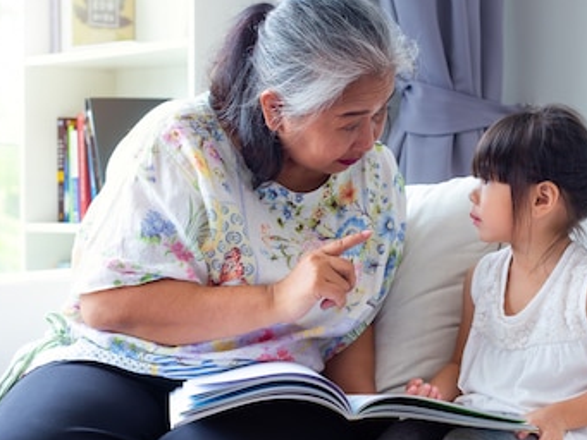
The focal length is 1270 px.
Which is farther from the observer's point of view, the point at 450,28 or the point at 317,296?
the point at 450,28

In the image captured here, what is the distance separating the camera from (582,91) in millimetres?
2621

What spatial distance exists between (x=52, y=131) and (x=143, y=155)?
139cm

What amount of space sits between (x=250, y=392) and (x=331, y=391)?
94 mm

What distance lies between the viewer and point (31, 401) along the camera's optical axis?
5.08ft

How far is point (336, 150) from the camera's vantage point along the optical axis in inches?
64.9

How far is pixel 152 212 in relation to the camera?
5.42 feet

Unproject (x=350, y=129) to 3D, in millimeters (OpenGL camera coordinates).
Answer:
(73, 116, -1639)

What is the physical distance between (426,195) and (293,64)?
1.43ft

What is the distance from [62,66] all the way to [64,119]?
13 cm

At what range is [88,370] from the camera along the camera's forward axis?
5.40 ft

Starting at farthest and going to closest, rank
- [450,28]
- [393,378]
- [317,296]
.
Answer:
[450,28]
[393,378]
[317,296]

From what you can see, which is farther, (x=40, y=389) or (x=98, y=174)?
(x=98, y=174)

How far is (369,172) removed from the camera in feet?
5.98

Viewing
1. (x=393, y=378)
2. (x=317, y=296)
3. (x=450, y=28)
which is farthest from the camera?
(x=450, y=28)

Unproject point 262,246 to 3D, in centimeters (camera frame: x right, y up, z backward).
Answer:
(-4, -4, -171)

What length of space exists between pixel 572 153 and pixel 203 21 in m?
1.12

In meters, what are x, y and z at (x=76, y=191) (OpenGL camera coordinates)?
(-0.50, 0.07, -2.96)

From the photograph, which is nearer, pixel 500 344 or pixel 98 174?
pixel 500 344

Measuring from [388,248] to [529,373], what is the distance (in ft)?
0.95

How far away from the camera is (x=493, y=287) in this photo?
175 cm

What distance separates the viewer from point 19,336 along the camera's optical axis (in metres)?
1.97

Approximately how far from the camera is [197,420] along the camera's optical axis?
155 cm
